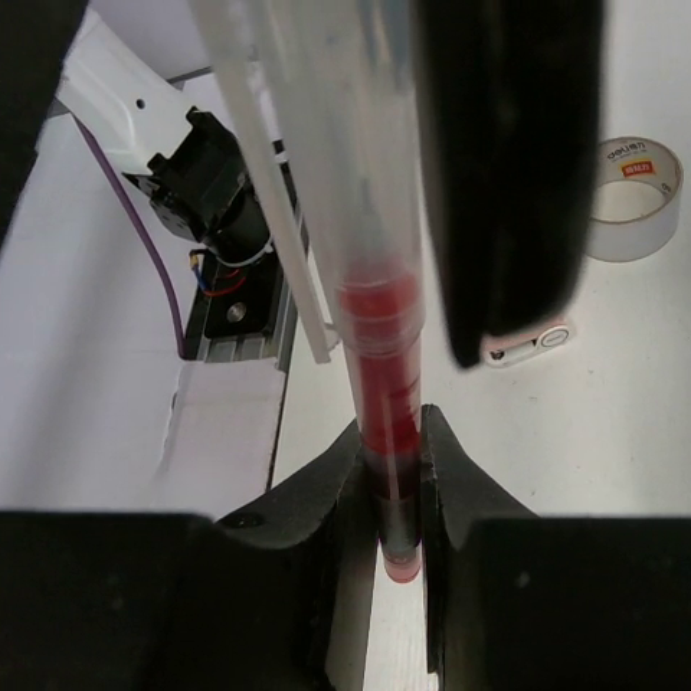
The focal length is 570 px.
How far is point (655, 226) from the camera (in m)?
0.40
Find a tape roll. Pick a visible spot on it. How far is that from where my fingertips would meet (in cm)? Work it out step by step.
Where the fingertips would meet: pixel (404, 416), depth ≈ 14.9 cm
Tape roll: pixel (639, 173), depth ≈ 44.7 cm
Ahead = object depth - fingertip depth = 44.7 - 14.9 = 29.8 cm
Right of the fingertips ≈ 17.5 cm
Down from the fingertips ≈ -16.0 cm
Straight-line distance = √(ahead² + right² + down²) = √(29.8² + 17.5² + (-16.0)²) = 38.1 cm
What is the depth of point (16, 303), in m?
0.64
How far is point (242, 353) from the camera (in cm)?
50.5
